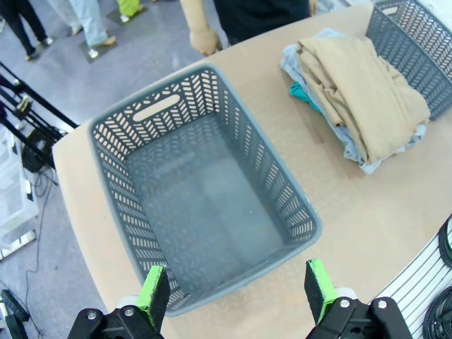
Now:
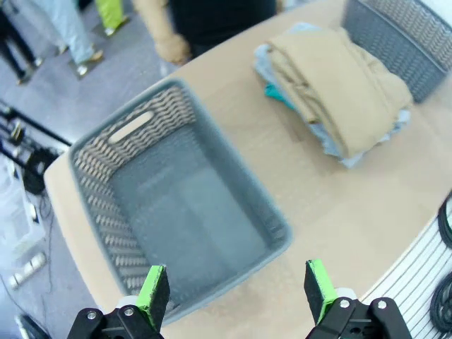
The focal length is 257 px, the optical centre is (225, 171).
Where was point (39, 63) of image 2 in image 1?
[50, 42]
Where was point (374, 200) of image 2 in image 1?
[386, 208]
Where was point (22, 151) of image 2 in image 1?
[25, 126]
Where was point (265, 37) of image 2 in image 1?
[293, 38]
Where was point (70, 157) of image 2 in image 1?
[91, 129]
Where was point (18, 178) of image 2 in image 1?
[16, 153]
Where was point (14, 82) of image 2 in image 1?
[23, 58]
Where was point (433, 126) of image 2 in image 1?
[443, 143]
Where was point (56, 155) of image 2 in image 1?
[59, 134]
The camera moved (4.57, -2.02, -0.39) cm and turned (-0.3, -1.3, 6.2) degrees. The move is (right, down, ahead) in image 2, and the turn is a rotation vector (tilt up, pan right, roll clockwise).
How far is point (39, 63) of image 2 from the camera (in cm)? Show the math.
Same point in image 1: (50, 42)
Lens distortion: too large to triangulate
Estimated depth ≈ 193.5 cm
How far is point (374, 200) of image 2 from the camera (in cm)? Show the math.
Same point in image 1: (386, 208)
Lens distortion: too large to triangulate
Estimated depth ≈ 40.2 cm
